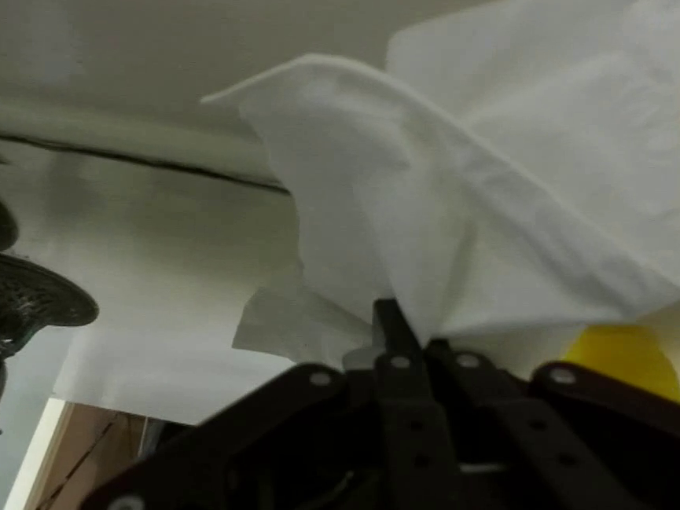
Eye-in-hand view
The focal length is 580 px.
[request] I need to know: is the point at (x=442, y=277) nearer the camera than the point at (x=164, y=174) is?
[reply] yes
[request] Please report how much more distance separates the camera from the point at (x=16, y=188) than from the point at (x=398, y=36).
[reply] about 9.9 centimeters
[request] Along the viewing direction, how far away is the point at (x=507, y=379)?
[reply] about 12.6 centimeters
[request] distance camera the point at (x=634, y=44)
[reply] about 14.5 centimeters
[request] distance from camera to the point at (x=381, y=31)?
[reply] about 16.4 centimeters
